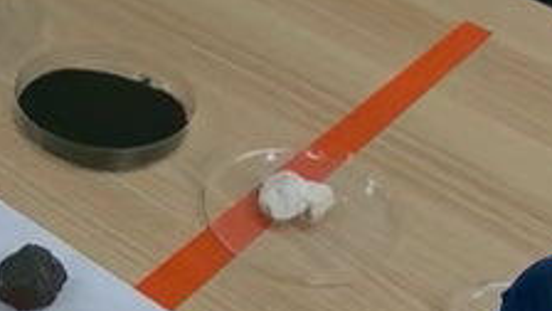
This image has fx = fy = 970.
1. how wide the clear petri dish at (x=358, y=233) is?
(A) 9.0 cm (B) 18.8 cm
(A) 9.0 cm
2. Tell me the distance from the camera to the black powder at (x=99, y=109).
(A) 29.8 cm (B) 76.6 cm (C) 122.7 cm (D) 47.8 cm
(D) 47.8 cm
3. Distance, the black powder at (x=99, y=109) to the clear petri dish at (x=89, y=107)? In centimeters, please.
0.5 cm
